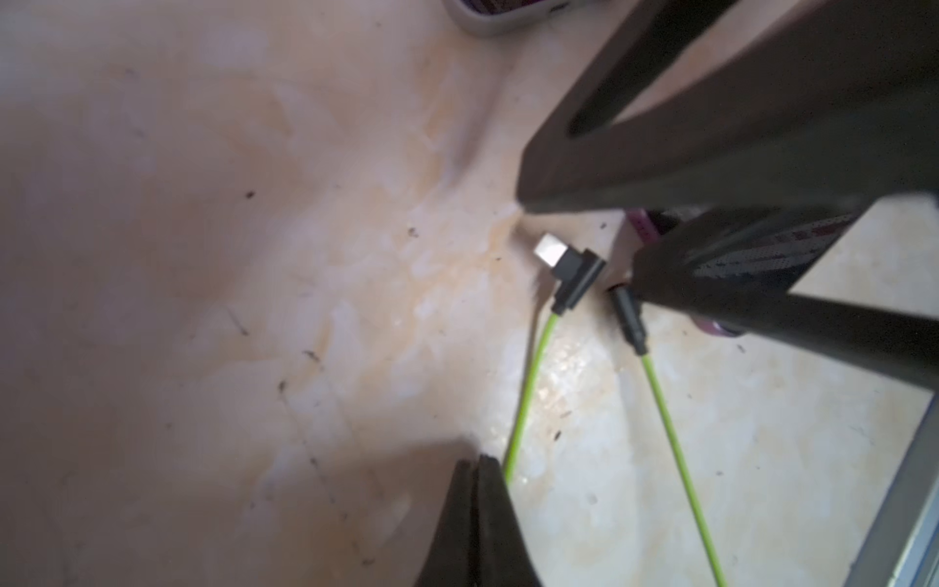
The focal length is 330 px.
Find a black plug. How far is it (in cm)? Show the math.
Position in the image: (624, 300)
Endpoints: (618, 284), (645, 354)
Apparent size = sqrt((645 - 618)^2 + (354 - 284)^2) = 75 px
Actual size: about 2.4 cm
Depth = focal length * actual size / apparent size = 330 * 2.4 / 75 = 10.6 cm
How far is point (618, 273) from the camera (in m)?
0.114
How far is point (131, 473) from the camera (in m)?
0.082
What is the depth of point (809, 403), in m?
0.128
